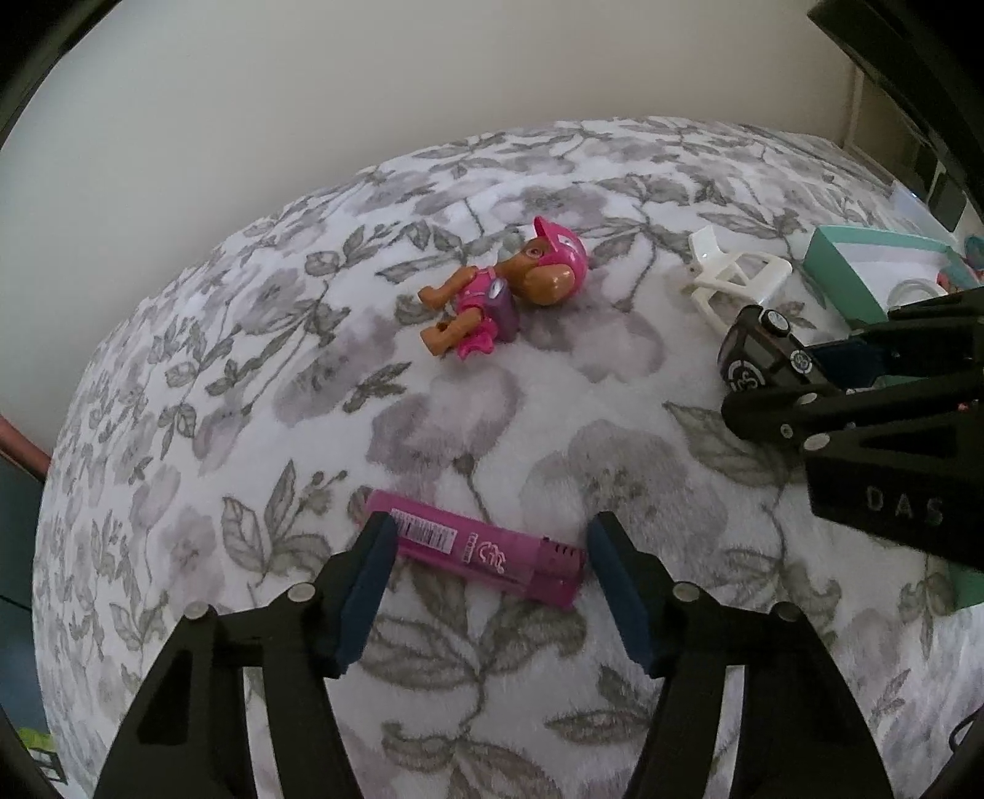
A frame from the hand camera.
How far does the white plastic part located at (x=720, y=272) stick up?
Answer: Roughly 2.8 cm
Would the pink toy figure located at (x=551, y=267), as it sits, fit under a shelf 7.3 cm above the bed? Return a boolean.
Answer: True
